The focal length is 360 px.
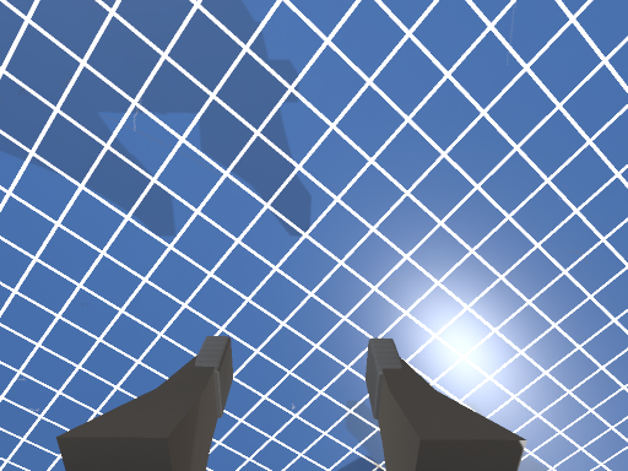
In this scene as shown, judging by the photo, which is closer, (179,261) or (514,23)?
(514,23)

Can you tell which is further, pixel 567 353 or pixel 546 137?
pixel 567 353

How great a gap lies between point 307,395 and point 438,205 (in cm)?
12.3

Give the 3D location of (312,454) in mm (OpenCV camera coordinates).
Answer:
(-1, 131, 213)

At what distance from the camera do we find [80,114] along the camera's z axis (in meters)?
0.142

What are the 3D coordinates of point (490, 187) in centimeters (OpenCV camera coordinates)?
(7.8, -2.1, 15.7)

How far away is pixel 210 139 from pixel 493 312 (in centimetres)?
15.9

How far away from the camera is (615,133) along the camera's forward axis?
15.0 cm

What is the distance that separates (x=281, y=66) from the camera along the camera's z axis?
0.138 m

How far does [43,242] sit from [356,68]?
15.5cm

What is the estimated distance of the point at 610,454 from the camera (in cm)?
22.0

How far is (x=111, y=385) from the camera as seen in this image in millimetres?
190

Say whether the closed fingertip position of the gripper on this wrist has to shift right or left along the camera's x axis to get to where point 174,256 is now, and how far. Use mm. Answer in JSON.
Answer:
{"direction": "left", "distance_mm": 59}

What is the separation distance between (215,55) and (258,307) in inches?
4.39

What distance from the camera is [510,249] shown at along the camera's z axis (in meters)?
0.168

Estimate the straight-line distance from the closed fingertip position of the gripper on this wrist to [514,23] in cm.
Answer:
14.9

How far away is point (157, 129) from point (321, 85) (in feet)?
0.225

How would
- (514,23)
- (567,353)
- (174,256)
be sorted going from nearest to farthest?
(514,23), (174,256), (567,353)

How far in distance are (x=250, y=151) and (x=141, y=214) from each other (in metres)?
0.056

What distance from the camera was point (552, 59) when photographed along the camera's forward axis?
14.0cm

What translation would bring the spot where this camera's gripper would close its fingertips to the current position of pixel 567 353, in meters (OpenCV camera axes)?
(0.141, 0.018, 0.061)

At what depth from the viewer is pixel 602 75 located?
0.466 ft

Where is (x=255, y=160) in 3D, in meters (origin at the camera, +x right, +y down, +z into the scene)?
(-0.025, -0.032, 0.150)

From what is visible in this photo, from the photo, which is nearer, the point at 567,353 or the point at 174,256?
the point at 174,256

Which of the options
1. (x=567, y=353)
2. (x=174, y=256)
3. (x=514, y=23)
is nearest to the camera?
(x=514, y=23)

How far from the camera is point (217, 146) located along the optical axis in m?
0.148
